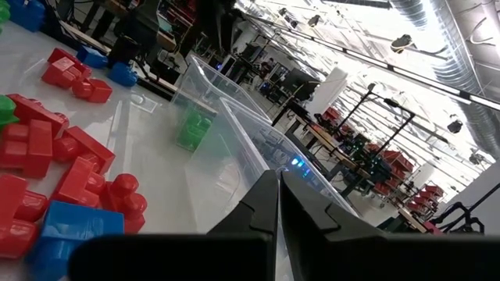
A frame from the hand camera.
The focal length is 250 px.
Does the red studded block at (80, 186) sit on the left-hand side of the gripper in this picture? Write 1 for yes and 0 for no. 1
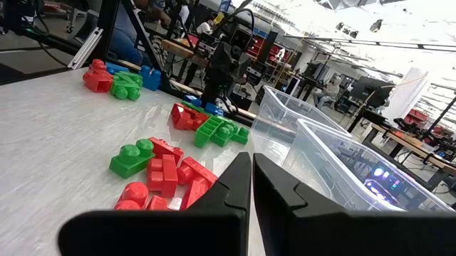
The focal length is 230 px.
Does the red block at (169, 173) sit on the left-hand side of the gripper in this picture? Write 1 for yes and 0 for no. 1
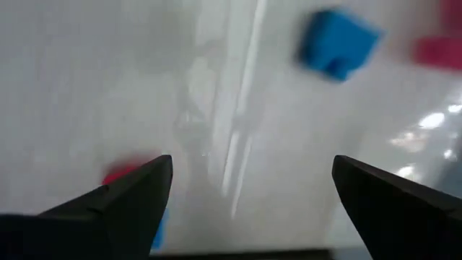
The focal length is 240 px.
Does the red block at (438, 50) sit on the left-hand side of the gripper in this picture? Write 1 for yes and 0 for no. 0
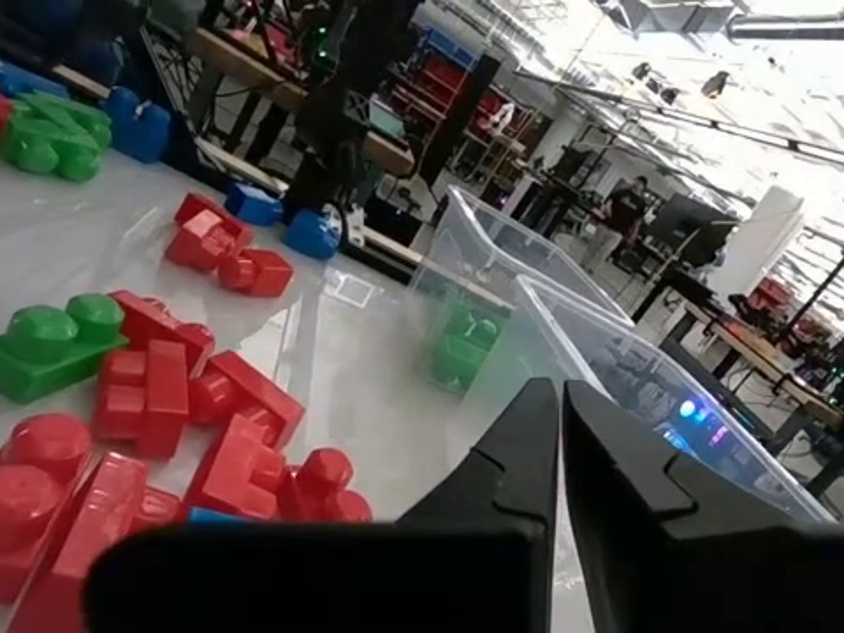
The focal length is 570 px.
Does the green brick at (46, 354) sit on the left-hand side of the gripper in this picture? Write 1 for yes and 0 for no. 1
